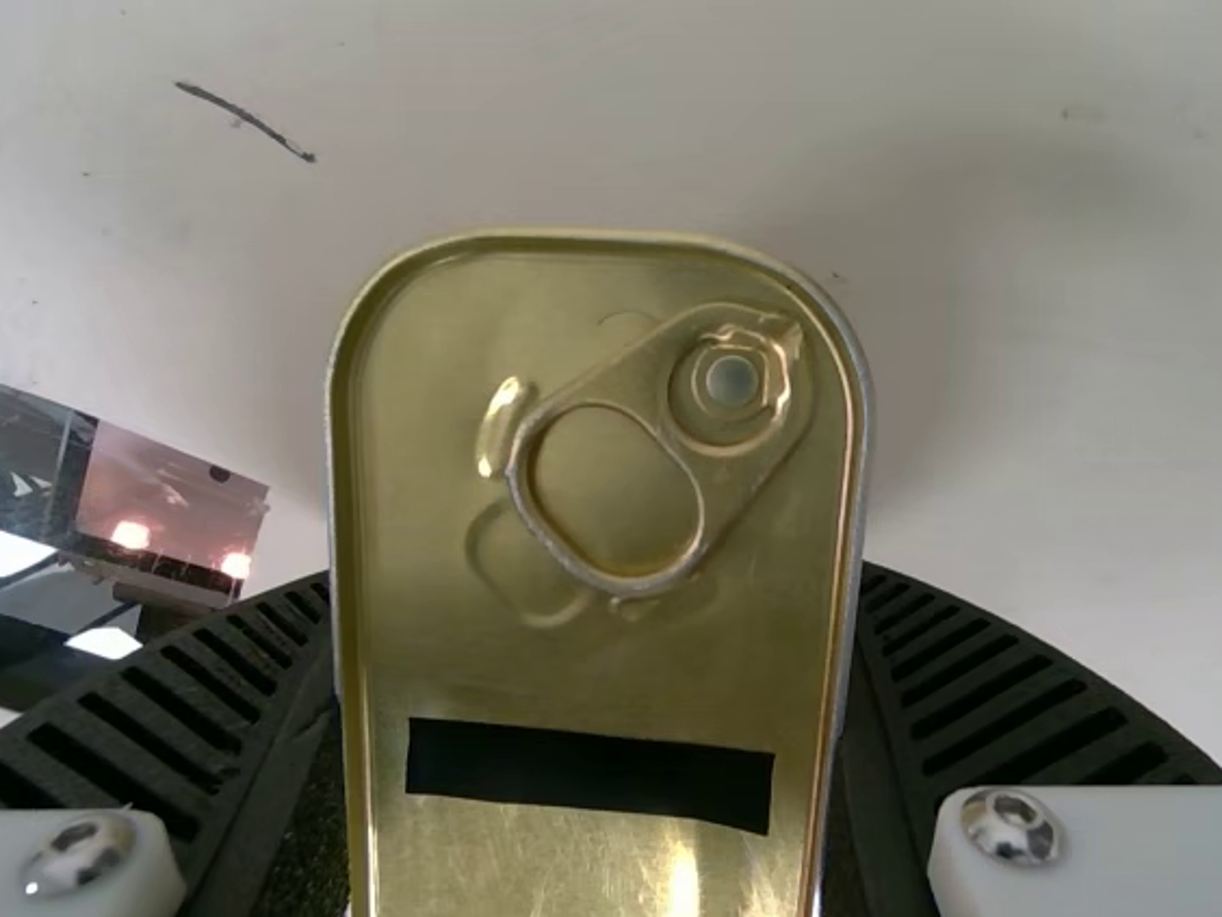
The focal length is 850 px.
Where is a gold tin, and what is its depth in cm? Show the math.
Location: (612, 651)
Opposite edges: (336, 636), (852, 636)
Span in the image = 852 - 336 = 516 px
Real span ≈ 5.7 cm
Depth = focal length × real span / span in the image = 850 × 5.7 / 516 = 9.4 cm
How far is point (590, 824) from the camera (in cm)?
9.7
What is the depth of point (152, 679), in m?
0.090
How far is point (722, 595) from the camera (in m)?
0.092
